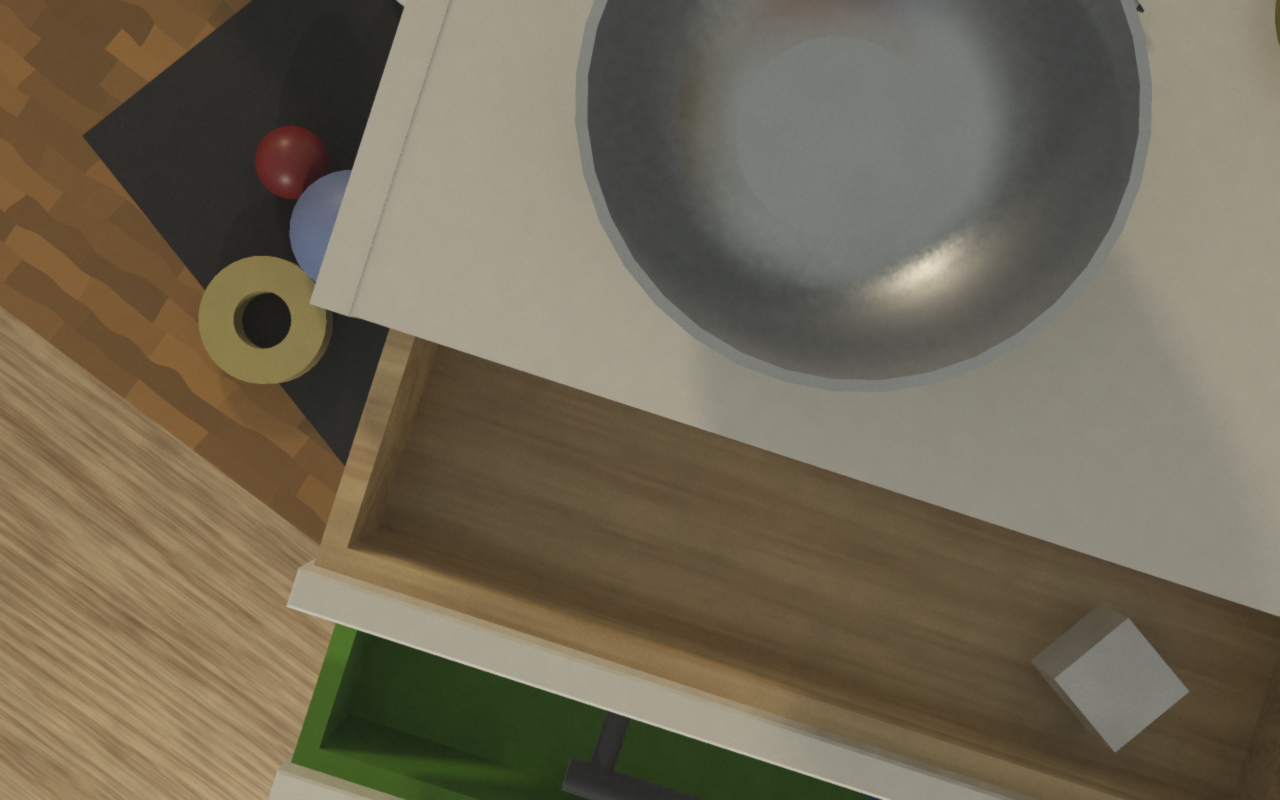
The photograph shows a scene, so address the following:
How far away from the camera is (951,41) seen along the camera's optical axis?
0.43 m

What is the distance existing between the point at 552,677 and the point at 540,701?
0.524 ft

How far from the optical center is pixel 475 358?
0.52 metres

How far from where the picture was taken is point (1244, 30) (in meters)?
0.44

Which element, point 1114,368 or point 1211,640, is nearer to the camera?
point 1114,368

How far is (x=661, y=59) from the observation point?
421 millimetres

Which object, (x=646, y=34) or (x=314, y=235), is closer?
(x=646, y=34)

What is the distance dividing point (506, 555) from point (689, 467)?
0.07 m

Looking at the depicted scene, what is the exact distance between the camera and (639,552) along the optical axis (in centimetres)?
52.5

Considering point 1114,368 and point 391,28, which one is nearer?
point 1114,368

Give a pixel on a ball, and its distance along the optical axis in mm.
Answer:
(290, 161), 839 mm

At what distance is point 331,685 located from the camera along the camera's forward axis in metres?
0.56

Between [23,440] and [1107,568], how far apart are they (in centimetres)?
127.6

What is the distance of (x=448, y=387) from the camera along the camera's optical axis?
1.720ft

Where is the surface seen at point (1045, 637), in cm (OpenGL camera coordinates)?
(13.6, -8.0, -52.6)

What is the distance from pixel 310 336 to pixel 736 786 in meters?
0.38

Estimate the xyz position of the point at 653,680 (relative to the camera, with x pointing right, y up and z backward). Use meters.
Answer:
(0.004, -0.083, -0.461)

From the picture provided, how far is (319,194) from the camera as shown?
0.82 m

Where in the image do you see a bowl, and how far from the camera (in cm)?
(863,172), 43.7 cm
